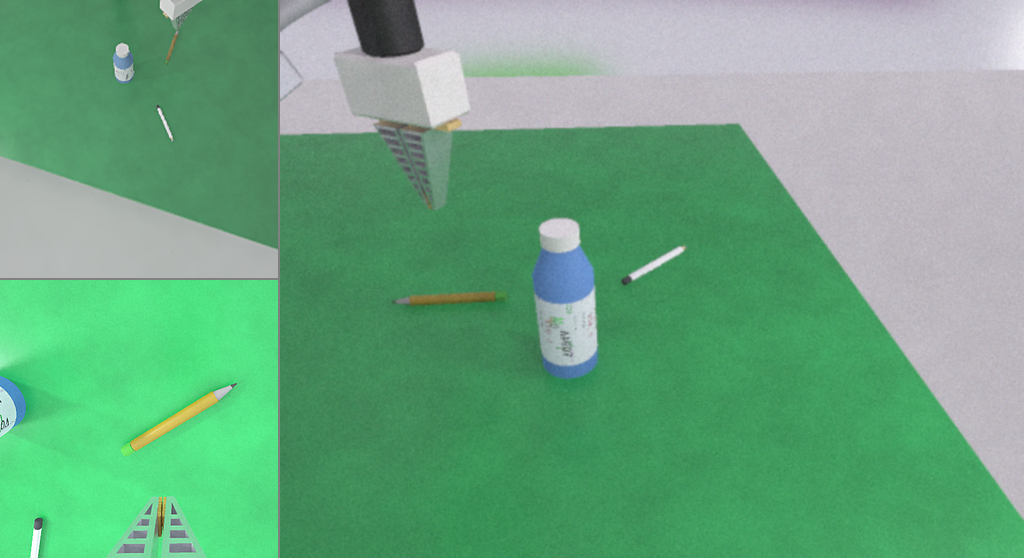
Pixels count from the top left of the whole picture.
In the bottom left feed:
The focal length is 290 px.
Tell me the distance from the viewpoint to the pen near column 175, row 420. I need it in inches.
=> The pen near column 175, row 420 sits about 9 in away.
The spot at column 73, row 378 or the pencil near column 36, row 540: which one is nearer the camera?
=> Should be the spot at column 73, row 378.
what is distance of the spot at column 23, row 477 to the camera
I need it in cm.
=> 29 cm, roughly.
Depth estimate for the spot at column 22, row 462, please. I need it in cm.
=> Estimated at 29 cm.
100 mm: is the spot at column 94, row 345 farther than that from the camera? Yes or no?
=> yes
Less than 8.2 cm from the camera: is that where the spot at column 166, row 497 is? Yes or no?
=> no
